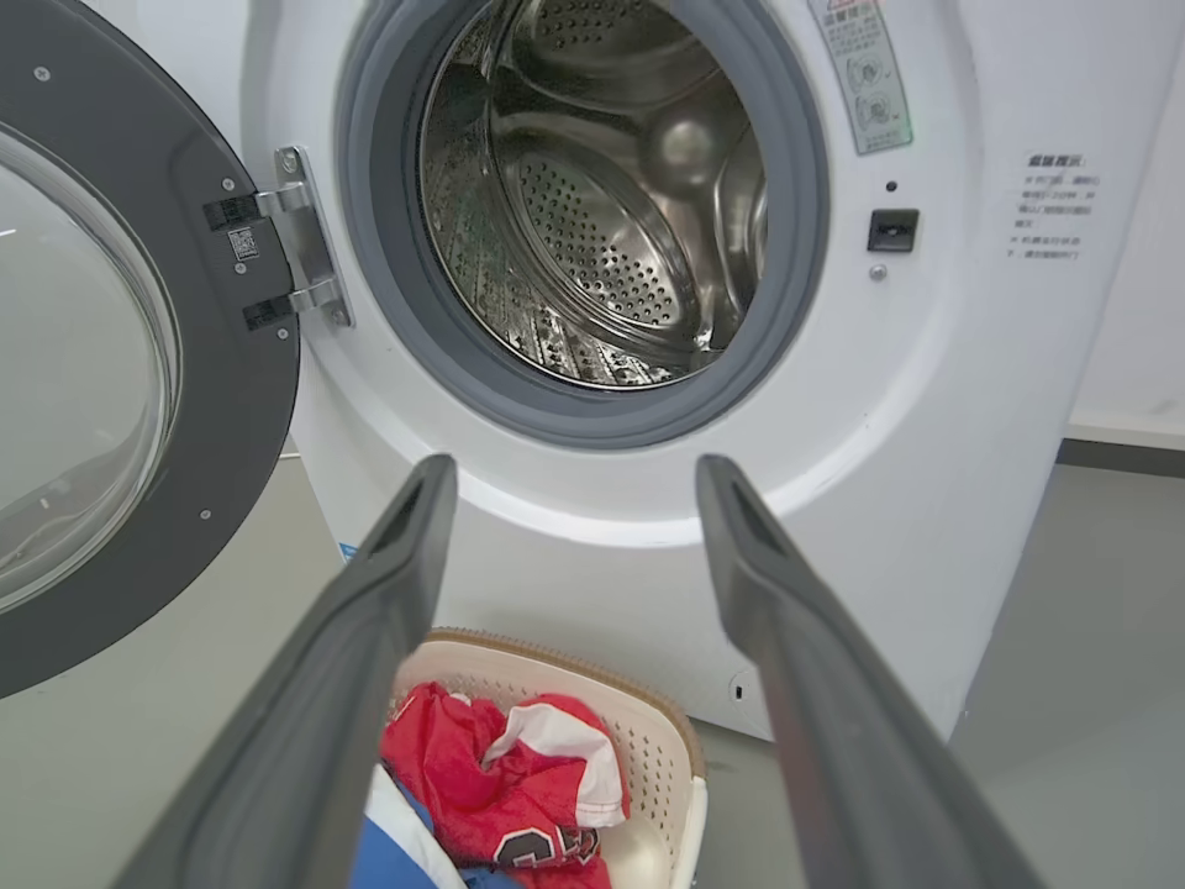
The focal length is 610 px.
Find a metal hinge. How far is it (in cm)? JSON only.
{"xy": [288, 205], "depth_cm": 45.9}
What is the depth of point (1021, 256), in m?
0.285
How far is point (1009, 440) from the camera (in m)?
0.332
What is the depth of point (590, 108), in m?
0.709
